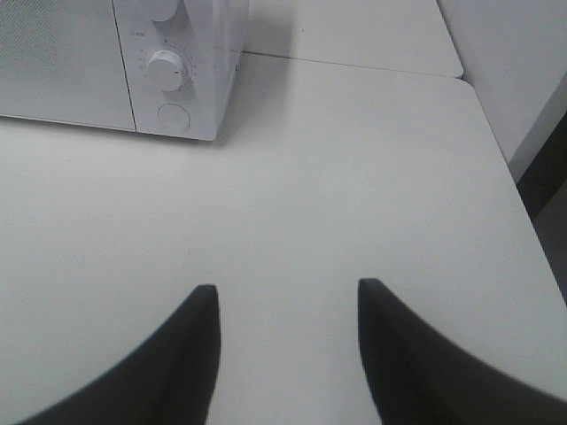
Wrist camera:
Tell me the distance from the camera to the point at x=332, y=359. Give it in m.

Approximately 0.365 meters.

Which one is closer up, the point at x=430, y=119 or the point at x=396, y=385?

The point at x=396, y=385.

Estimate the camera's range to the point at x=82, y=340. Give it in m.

Approximately 0.359 meters.

